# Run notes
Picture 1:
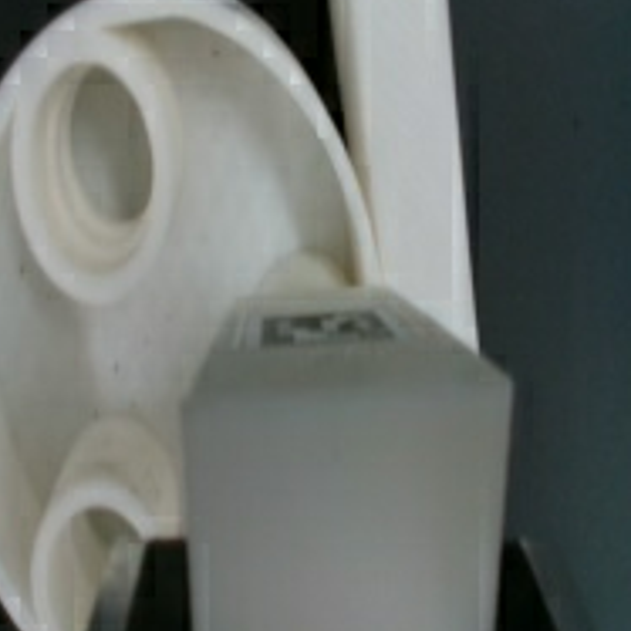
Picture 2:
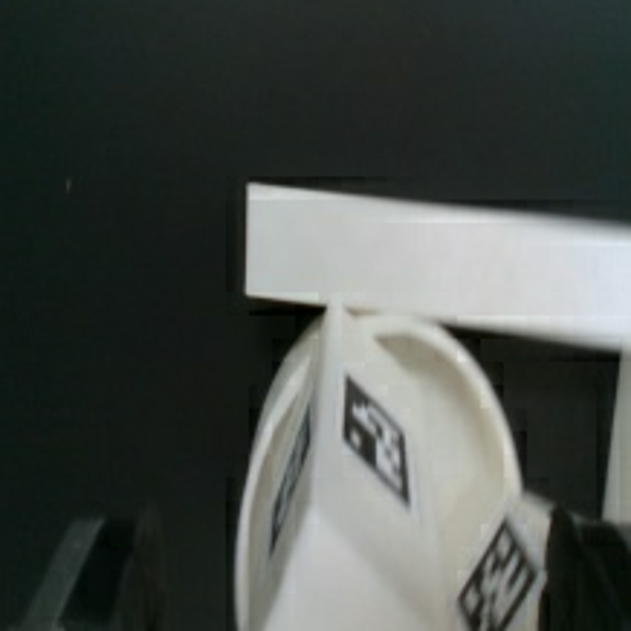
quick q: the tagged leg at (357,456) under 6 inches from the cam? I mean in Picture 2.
yes

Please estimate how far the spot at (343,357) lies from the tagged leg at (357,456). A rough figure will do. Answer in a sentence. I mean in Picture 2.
A straight line from the spot at (343,357) to the tagged leg at (357,456) would be 1 inch long.

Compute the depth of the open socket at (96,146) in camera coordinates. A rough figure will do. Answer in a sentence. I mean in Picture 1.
The camera is separated from the open socket at (96,146) by 5 inches.

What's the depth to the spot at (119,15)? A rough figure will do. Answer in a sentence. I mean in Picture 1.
The spot at (119,15) is at a depth of 4 inches.

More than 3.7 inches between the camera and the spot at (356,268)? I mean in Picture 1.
yes

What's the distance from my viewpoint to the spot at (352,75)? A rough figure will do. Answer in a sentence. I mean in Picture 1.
The range from the camera to the spot at (352,75) is 5 inches.

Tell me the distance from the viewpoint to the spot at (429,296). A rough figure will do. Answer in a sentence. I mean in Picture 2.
From the lens, the spot at (429,296) is about 6 inches away.

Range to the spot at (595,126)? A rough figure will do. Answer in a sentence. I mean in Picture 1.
The distance from the camera to the spot at (595,126) is 6 inches.

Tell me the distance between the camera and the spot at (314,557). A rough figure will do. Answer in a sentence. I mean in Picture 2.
The spot at (314,557) is at a depth of 4 inches.

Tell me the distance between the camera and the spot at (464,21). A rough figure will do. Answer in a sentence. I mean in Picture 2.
Along the camera's viewing axis, the spot at (464,21) is 7 inches out.

